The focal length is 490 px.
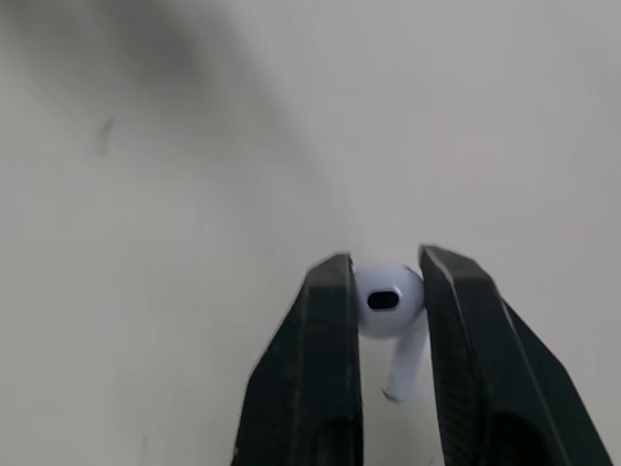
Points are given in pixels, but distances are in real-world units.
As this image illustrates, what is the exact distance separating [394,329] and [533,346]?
1.29 inches

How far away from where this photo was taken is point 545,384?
0.06 meters

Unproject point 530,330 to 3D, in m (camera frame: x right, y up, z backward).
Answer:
(0.032, -0.014, -0.068)

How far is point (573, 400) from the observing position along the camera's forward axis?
6.1 cm

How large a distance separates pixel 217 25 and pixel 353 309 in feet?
0.46

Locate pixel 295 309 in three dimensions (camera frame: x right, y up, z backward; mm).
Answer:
(-2, -12, -76)

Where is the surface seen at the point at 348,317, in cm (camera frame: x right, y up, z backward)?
(0.6, -1.2, -7.2)

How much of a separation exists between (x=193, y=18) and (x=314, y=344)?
0.15 metres

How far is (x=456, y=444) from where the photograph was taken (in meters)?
0.07

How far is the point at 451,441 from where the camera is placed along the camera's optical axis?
0.239ft

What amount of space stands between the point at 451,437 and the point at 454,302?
0.02m

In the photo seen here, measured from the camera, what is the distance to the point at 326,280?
0.08 m

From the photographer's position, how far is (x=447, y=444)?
2.99 inches

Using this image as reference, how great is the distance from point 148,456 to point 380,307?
0.07 meters

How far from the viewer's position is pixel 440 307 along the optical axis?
8.0 centimetres

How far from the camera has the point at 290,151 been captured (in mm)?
165

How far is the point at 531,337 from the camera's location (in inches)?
2.65
